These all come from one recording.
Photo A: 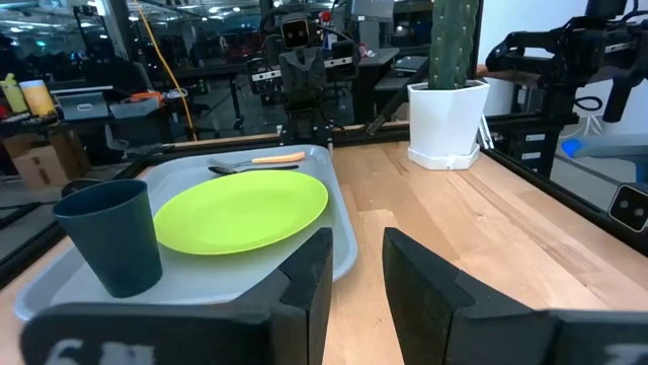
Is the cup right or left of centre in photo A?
Left
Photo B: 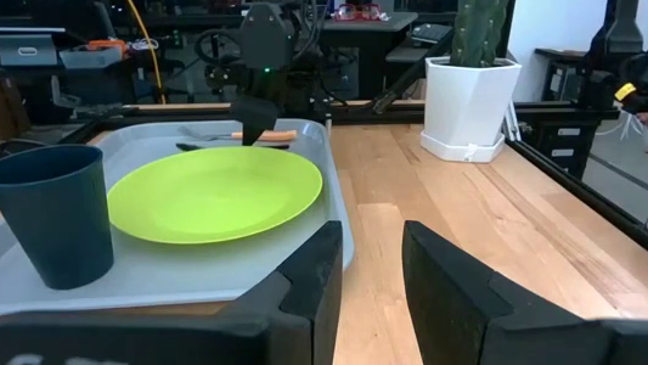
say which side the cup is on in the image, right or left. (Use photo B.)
Left
